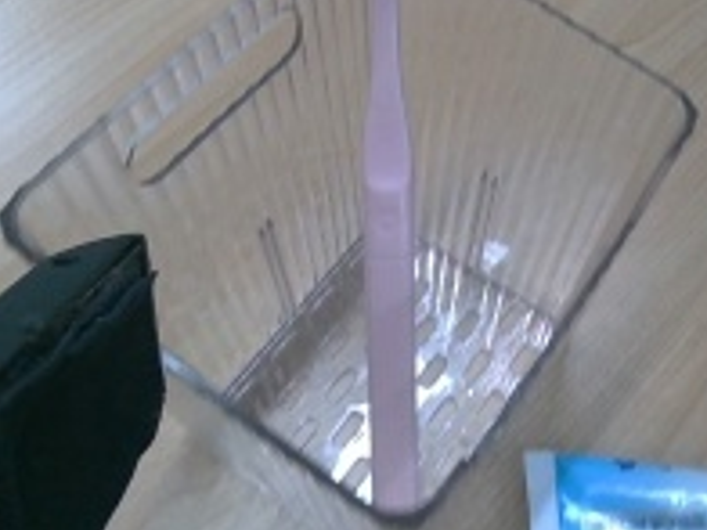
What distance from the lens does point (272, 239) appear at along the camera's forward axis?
221 millimetres

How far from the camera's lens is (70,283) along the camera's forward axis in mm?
88

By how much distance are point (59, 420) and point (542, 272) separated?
0.180m

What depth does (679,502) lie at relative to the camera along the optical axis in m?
0.202

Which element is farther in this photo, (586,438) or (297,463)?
(586,438)

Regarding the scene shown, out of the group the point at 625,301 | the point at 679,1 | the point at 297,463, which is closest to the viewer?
the point at 297,463

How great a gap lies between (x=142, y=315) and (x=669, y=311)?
20.3cm

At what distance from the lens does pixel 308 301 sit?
25.7 cm

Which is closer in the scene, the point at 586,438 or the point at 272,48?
the point at 272,48

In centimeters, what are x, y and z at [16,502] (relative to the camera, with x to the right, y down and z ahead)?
(-3.0, 2.1, 7.1)

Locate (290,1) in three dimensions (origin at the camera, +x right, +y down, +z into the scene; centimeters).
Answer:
(-1.4, -5.8, 17.7)

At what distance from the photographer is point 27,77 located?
316 millimetres

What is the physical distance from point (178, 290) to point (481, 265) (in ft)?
0.340

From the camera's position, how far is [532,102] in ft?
0.621

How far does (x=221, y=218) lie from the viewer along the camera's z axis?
0.195 metres

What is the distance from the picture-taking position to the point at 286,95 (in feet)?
0.637

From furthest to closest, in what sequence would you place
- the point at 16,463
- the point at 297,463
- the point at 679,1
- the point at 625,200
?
1. the point at 679,1
2. the point at 625,200
3. the point at 297,463
4. the point at 16,463

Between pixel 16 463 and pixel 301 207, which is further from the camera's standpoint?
pixel 301 207

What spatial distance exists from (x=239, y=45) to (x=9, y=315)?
105mm

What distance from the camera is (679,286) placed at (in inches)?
10.08

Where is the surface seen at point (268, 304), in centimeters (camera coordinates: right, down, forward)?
(-2.5, 1.2, 23.7)

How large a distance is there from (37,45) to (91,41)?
2.1 centimetres

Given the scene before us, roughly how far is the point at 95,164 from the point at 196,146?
28 millimetres
